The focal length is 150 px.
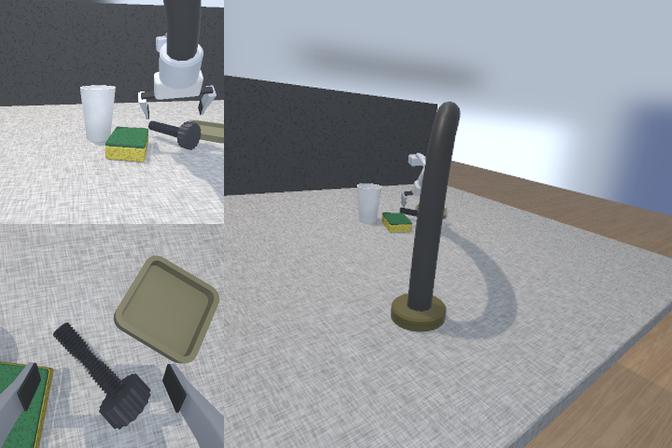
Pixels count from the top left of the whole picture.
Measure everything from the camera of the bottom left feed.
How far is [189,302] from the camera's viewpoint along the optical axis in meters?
0.196

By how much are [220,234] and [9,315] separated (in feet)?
1.018

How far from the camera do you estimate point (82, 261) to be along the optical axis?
18.3cm

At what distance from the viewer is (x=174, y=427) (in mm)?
169

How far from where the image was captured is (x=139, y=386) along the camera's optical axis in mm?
128

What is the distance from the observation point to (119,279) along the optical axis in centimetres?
18.8

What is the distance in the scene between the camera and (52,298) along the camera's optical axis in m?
0.169

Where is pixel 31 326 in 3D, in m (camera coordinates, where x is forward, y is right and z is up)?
(0.159, -0.091, 0.011)

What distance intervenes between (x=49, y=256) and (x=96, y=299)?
80 millimetres

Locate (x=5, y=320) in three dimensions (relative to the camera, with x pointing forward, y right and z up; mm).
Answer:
(156, -117, 17)

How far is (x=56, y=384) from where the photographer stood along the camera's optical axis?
6.08 inches

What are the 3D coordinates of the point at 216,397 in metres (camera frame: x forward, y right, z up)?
(0.183, 0.118, -0.070)

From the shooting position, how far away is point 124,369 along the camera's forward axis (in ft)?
0.557

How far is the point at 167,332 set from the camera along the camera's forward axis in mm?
183
